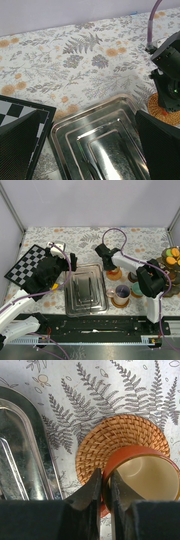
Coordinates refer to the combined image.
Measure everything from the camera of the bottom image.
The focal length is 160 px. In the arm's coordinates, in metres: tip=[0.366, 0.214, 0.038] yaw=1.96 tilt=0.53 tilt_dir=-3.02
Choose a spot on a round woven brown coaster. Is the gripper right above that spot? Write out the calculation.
Round woven brown coaster: pixel (115, 435)
Going straight down, the gripper lands at: (102, 459)
Error right in the image ≈ 0.014 m
Error up in the image ≈ 0.027 m
Image right, in the arm's axes = (cos(yaw), sin(yaw)) = (cos(1.96), sin(1.96)) = (-0.379, 0.925)
Image up, in the arm's axes = (-sin(yaw), cos(yaw)) = (-0.925, -0.379)
Move = error right × image right + error up × image up = 0.014 × (-0.379, 0.925) + 0.027 × (-0.925, -0.379) = (-0.030, 0.003) m
Target = tip + move = (0.366, 0.214) + (-0.030, 0.003) = (0.336, 0.217) m
Distance to move = √((-0.030)² + 0.003²) = 0.030 m
Lined up (within 0.02 m)? 0.030 ≥ 0.02, so no
